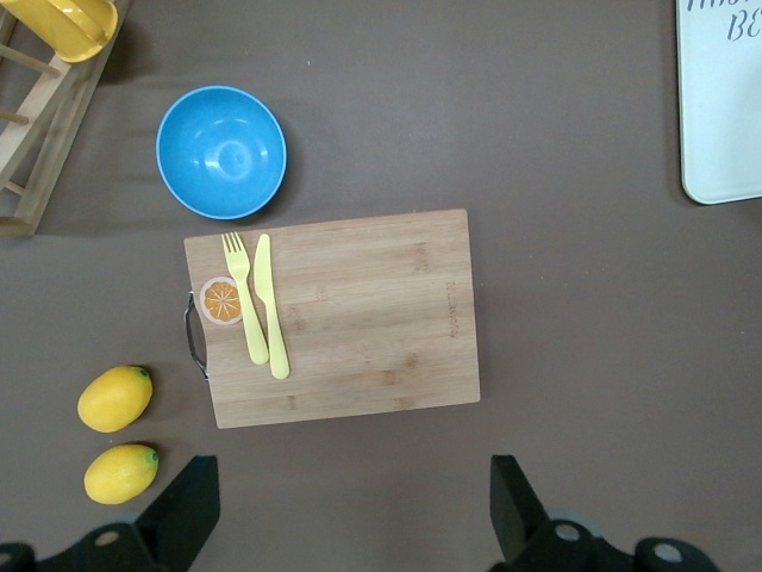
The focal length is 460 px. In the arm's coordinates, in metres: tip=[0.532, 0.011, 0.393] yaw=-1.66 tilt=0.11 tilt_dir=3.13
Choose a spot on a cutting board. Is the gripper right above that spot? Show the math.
Cutting board: pixel (374, 292)
Going straight down, the gripper lands at: (373, 278)
Error right in the picture ≈ 0.001 m
Error up in the picture ≈ -0.016 m
Picture right, in the arm's axes = (cos(yaw), sin(yaw)) = (cos(-1.66), sin(-1.66)) = (-0.089, -0.996)
Picture up, in the arm's axes = (-sin(yaw), cos(yaw)) = (0.996, -0.089)
Move = error right × picture right + error up × picture up = 0.001 × (-0.089, -0.996) + (-0.016) × (0.996, -0.089) = (-0.016, 0.000) m
Goal = tip + move = (0.532, 0.011) + (-0.016, 0.000) = (0.516, 0.011) m
Distance to move = √((-0.016)² + 0.000²) = 0.016 m
Lined up (within 0.02 m)? 0.016 < 0.02, so yes
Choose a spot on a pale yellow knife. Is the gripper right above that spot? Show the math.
Pale yellow knife: pixel (263, 267)
Going straight down, the gripper lands at: (373, 278)
Error right in the picture ≈ -0.126 m
Error up in the picture ≈ 0.017 m
Picture right, in the arm's axes = (cos(yaw), sin(yaw)) = (cos(-1.66), sin(-1.66)) = (-0.089, -0.996)
Picture up, in the arm's axes = (-sin(yaw), cos(yaw)) = (0.996, -0.089)
Move = error right × picture right + error up × picture up = -0.126 × (-0.089, -0.996) + 0.017 × (0.996, -0.089) = (0.028, 0.124) m
Goal = tip + move = (0.532, 0.011) + (0.028, 0.124) = (0.560, 0.135) m
Distance to move = √(0.028² + 0.124²) = 0.127 m
Lined up (within 0.02 m)? 0.127 ≥ 0.02, so no
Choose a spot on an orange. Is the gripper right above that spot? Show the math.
Orange: pixel (220, 304)
Going straight down, the gripper lands at: (373, 278)
Error right in the picture ≈ -0.178 m
Error up in the picture ≈ -0.025 m
Picture right, in the arm's axes = (cos(yaw), sin(yaw)) = (cos(-1.66), sin(-1.66)) = (-0.089, -0.996)
Picture up, in the arm's axes = (-sin(yaw), cos(yaw)) = (0.996, -0.089)
Move = error right × picture right + error up × picture up = -0.178 × (-0.089, -0.996) + (-0.025) × (0.996, -0.089) = (-0.009, 0.180) m
Goal = tip + move = (0.532, 0.011) + (-0.009, 0.180) = (0.523, 0.191) m
Distance to move = √((-0.009)² + 0.180²) = 0.180 m
Lined up (within 0.02 m)? 0.180 ≥ 0.02, so no
